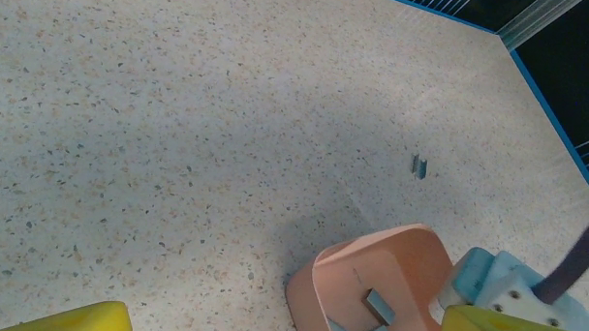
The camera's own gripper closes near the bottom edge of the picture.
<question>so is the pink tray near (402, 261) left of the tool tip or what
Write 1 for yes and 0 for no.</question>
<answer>0</answer>
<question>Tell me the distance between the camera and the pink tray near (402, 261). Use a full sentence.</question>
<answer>Seen from the camera, the pink tray near (402, 261) lies at a depth of 31.3 cm.</answer>
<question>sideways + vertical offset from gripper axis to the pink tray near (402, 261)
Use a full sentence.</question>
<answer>Aligning the claw with the pink tray near (402, 261) in the tool frame takes 9.8 cm to the right and 12.5 cm down.</answer>
